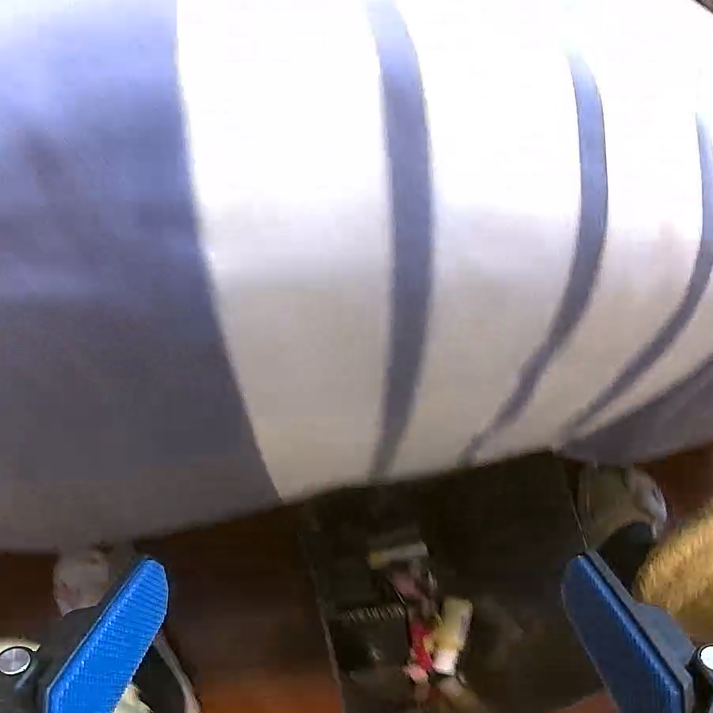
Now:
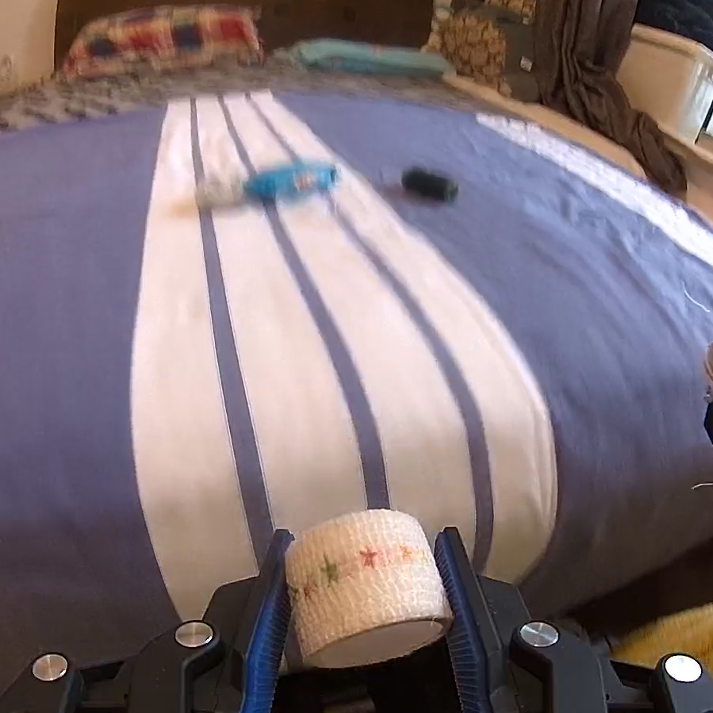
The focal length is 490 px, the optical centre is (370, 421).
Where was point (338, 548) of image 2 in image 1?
moved
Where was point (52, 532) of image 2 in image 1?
out of view
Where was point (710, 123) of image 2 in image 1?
out of view
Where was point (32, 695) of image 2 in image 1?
on the gripper
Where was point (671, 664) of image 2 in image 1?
on the gripper
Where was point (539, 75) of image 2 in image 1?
out of view
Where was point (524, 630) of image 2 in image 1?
on the gripper
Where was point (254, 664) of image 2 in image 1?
on the gripper
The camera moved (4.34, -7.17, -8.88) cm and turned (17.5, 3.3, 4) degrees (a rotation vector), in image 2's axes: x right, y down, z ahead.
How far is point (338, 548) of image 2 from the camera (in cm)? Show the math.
In image 1: it moved, so can't triangulate
Estimated depth ≈ 9.5 cm
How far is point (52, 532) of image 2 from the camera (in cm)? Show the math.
In image 1: out of view, so can't triangulate
Estimated depth ≈ 17.0 cm
